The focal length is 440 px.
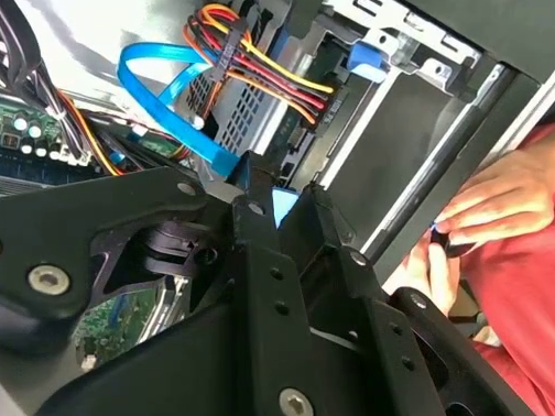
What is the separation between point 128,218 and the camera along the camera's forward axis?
0.087 metres

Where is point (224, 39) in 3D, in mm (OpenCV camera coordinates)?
(-21, -68, 175)

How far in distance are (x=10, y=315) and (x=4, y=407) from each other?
0.013 meters

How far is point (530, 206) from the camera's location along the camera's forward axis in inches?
18.45

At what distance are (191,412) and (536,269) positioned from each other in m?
0.755

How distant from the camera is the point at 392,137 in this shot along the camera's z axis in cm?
26.1

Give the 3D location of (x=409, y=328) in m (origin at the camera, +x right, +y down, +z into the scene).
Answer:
(0.028, 0.026, 0.096)

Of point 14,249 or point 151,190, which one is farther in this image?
point 151,190

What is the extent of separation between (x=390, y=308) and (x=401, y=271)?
0.444m

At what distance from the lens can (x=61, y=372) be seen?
6.4 centimetres

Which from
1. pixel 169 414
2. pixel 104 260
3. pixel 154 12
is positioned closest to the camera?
pixel 169 414

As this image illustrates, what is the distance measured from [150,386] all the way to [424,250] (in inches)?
18.71

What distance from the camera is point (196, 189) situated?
0.371ft

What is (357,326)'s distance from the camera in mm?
96

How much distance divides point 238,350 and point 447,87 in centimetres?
17.7

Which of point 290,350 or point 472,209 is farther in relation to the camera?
point 472,209

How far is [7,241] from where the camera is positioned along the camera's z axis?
0.221 feet

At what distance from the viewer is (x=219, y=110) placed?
25.5cm

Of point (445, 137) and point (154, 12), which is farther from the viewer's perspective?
point (154, 12)

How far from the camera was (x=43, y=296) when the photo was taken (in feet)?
0.203

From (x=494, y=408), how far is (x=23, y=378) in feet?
0.288

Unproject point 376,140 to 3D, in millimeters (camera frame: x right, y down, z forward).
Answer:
(61, -42, 275)

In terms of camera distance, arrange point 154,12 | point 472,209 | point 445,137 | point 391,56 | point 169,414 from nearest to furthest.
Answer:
point 169,414
point 391,56
point 445,137
point 154,12
point 472,209
